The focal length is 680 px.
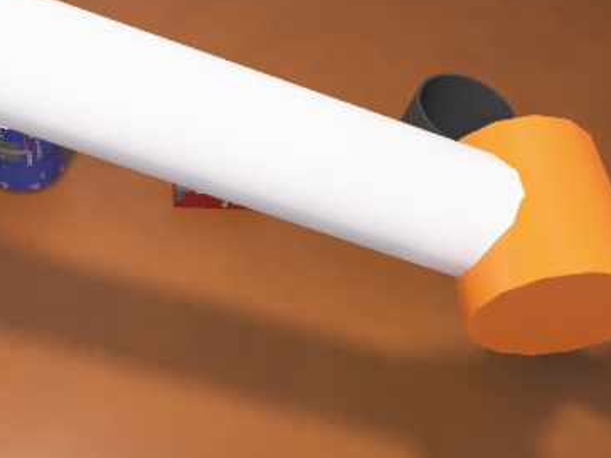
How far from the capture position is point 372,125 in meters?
0.276

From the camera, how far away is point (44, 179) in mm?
536

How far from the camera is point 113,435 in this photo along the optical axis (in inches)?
18.02

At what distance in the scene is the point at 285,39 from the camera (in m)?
0.737

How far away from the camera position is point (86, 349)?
19.07 inches

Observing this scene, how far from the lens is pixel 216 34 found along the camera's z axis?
712mm

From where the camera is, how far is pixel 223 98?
0.842 ft

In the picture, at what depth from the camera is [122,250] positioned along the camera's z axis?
53.7cm
